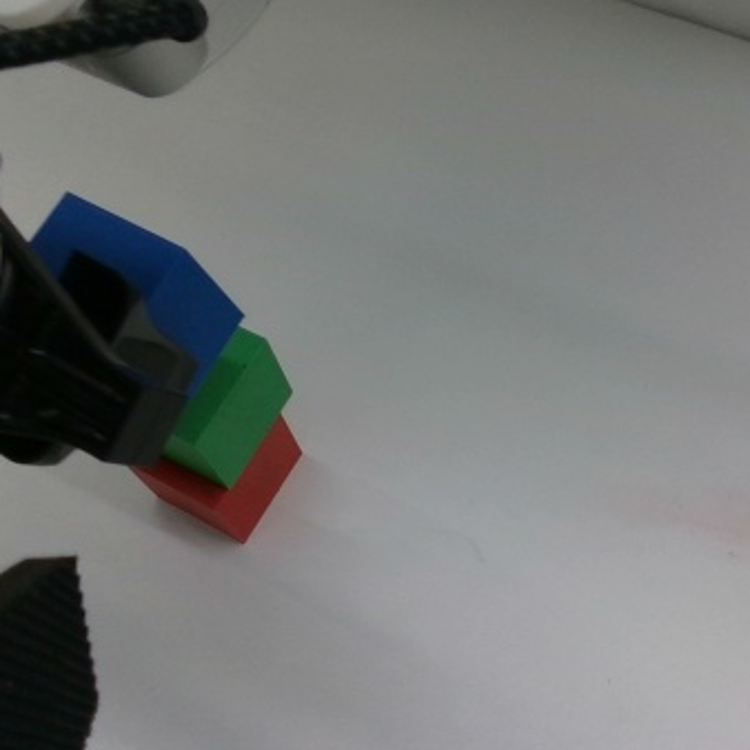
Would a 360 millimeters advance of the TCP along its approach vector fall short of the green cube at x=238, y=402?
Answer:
nope
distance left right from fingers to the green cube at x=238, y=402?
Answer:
8.0 centimeters left
